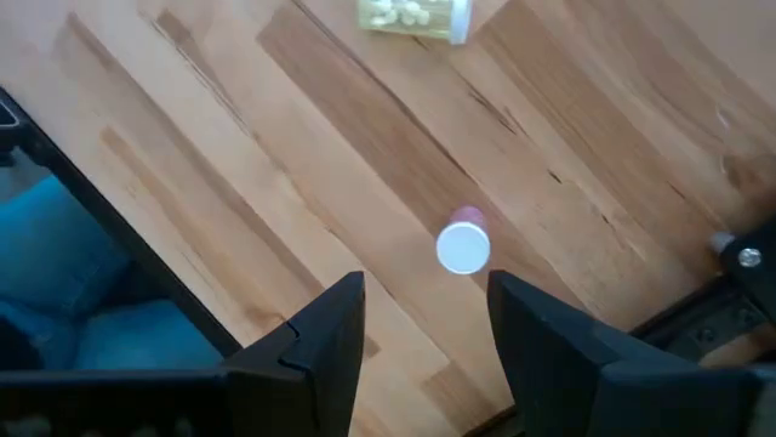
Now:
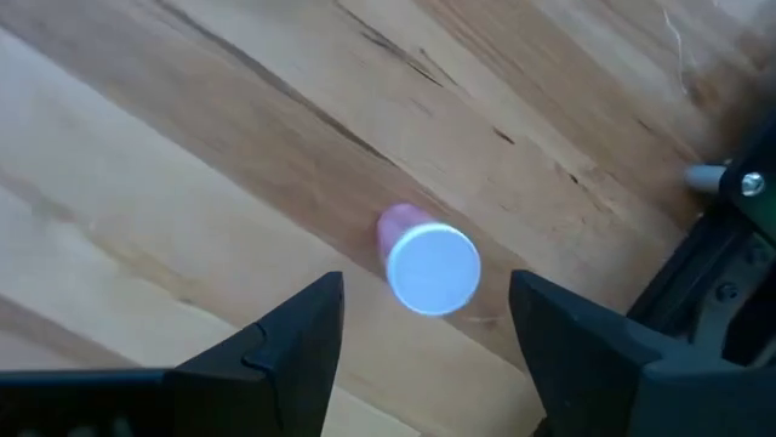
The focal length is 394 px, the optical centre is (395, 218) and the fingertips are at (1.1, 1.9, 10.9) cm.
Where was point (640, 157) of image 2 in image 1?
[669, 215]
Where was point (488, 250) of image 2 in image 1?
[525, 253]
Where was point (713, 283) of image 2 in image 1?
[697, 325]
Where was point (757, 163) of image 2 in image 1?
[758, 242]
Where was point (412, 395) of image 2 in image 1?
[448, 330]
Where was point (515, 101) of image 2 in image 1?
[570, 154]
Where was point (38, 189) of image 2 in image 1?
[273, 152]
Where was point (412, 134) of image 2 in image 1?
[489, 163]
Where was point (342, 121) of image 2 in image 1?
[445, 147]
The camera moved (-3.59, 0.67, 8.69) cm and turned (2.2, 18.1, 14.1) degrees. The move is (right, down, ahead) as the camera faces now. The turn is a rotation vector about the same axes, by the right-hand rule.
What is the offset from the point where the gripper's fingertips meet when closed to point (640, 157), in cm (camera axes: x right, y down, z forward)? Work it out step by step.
Same point in image 1: (669, 215)
Lens distortion: small
Without the rotation = (669, 215) rotated by (-2.2, -18.1, -14.1) degrees = (508, 186)
Parallax in x = 508 − 640 = -132 px
Pixels from centre = 508 − 395 = 113 px
Depth = (focal length × move right − pixels from centre × move ahead) ÷ parallax = (394 × (-3.59) − 113 × 8.69) ÷ (-132) = (-1414.46 − 981.97) ÷ (-132) = -2396.43 ÷ (-132) = 18.2 cm
Right of the camera = (x − centre x) × depth ÷ focal length = (640 − 395) × 18.2 ÷ 394 = 11.3 cm
Down from the camera = (y − centre y) × depth ÷ focal length = (157 − 218) × 18.2 ÷ 394 = -2.8 cm
Offset = (right, down, depth) − fingertips = (11.3, -2.8, 18.2) − (1.1, 1.9, 10.9) = (10.2, -4.7, 7.3) cm
Between the fingers? no
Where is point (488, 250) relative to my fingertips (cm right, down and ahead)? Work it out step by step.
Same point in image 1: (525, 253)
Lens distortion: small
Without the rotation = (525, 253) rotated by (-2.2, -18.1, -14.1) degrees = (404, 250)
Parallax in x = 404 − 488 = -84 px
Pixels from centre = 404 − 395 = 9 px
Depth = (focal length × move right − pixels from centre × move ahead) ÷ parallax = (394 × (-3.59) − 9 × 8.69) ÷ (-84) = (-1414.46 − 78.21) ÷ (-84) = -1492.67 ÷ (-84) = 17.8 cm
Right of the camera = (x − centre x) × depth ÷ focal length = (488 − 395) × 17.8 ÷ 394 = 4.2 cm
Down from the camera = (y − centre y) × depth ÷ focal length = (250 − 218) × 17.8 ÷ 394 = 1.4 cm
Offset = (right, down, depth) − fingertips = (4.2, 1.4, 17.8) − (1.1, 1.9, 10.9) = (3.1, -0.5, 6.9) cm
Between the fingers? no
